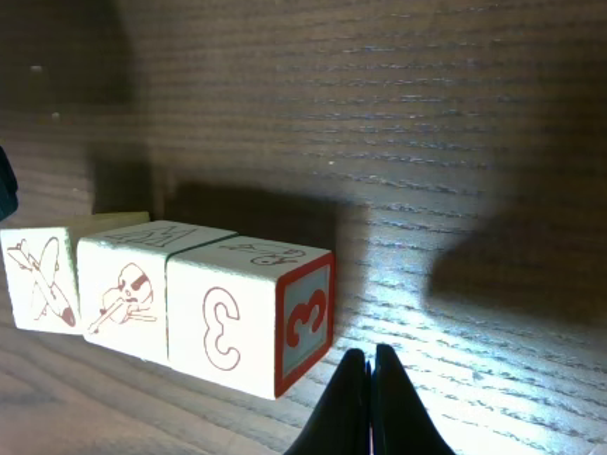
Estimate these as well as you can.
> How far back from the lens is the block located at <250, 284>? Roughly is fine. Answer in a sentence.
Measured from the camera, the block located at <250, 284> is 10 cm away.
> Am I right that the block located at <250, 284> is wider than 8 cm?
Nope
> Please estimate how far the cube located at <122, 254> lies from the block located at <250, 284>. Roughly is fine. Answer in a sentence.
Taking depth into account, the cube located at <122, 254> and the block located at <250, 284> are 4 cm apart.
